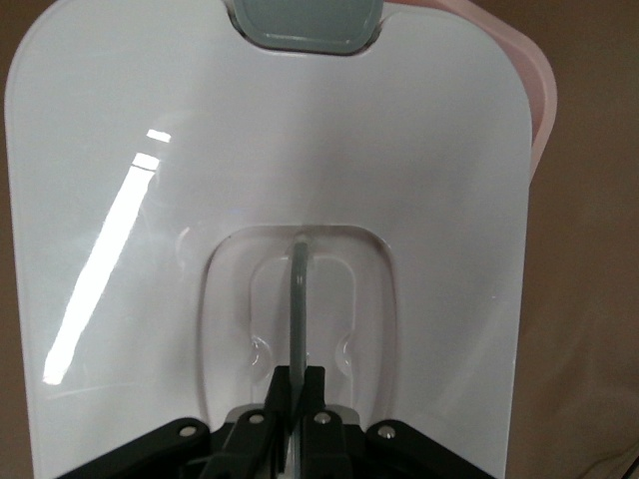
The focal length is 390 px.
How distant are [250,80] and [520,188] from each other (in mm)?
134

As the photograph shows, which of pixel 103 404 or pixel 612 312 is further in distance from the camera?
pixel 612 312

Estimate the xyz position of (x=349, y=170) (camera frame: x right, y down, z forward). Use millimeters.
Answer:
(13, -34, 178)

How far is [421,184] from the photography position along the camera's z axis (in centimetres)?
18.3

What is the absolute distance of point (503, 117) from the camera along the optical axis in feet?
0.582

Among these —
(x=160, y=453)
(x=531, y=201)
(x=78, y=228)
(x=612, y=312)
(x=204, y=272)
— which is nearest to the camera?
(x=160, y=453)

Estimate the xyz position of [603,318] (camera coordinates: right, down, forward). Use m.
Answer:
(0.386, 0.103, 0.527)

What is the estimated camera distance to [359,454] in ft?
0.353

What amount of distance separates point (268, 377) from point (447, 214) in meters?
0.117

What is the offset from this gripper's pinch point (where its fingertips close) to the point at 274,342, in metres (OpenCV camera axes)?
(-0.013, -0.015, 0.020)

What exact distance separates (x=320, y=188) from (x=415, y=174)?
0.148 feet

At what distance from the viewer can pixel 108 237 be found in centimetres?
16.4

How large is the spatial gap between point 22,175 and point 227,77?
8.7 centimetres

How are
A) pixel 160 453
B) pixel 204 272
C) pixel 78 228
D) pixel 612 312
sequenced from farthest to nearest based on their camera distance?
pixel 612 312 > pixel 204 272 > pixel 78 228 > pixel 160 453

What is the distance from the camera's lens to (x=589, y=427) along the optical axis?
0.563m

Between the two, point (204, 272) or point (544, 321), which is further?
point (544, 321)

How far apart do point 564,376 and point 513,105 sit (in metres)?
0.501

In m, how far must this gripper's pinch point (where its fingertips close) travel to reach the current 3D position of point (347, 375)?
0.036

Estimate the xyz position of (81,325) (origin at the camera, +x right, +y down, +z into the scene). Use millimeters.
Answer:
(-103, 35, 164)

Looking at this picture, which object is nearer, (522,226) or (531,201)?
(522,226)

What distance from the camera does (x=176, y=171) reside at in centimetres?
16.8

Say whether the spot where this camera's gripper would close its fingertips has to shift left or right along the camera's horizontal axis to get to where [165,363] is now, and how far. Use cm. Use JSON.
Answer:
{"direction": "left", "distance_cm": 6.3}

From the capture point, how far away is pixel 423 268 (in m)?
0.190

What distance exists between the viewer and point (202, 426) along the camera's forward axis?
0.112 meters

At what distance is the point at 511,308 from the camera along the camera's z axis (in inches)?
7.66

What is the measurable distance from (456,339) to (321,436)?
111 mm

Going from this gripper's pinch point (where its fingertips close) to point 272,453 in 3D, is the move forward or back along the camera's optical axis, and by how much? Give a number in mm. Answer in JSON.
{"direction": "back", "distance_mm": 51}
